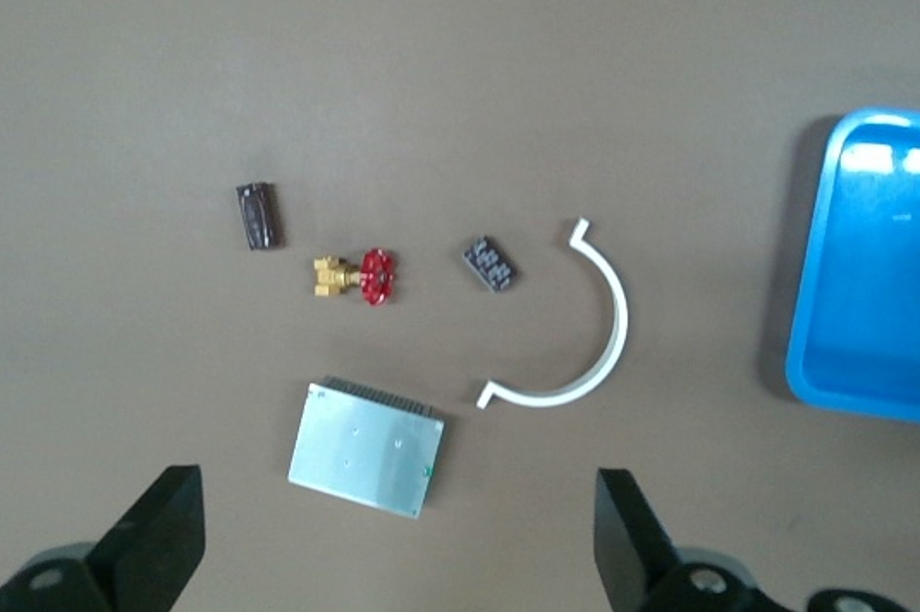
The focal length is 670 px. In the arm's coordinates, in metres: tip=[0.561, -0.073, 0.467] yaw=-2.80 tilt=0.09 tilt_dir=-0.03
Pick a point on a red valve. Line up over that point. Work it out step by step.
Red valve: pixel (375, 275)
Going straight down, the gripper lands at: (472, 290)
Gap right in the picture: about -0.085 m
Gap up in the picture: about 0.018 m
Picture right, in the arm's axes = (cos(yaw), sin(yaw)) = (cos(-2.80), sin(-2.80)) = (-0.942, -0.335)
Picture up, in the arm's axes = (-sin(yaw), cos(yaw)) = (0.335, -0.942)
Move = gap right * picture right + gap up * picture up = -0.085 * (-0.942, -0.335) + 0.018 * (0.335, -0.942) = (0.086, 0.012) m
New position = tip + move = (0.561, -0.073) + (0.086, 0.012) = (0.647, -0.061) m
Length of the move = sqrt(0.086^2 + 0.012^2) = 0.087 m
Lined up to begin with (within 0.02 m)? 0.087 >= 0.02, so no
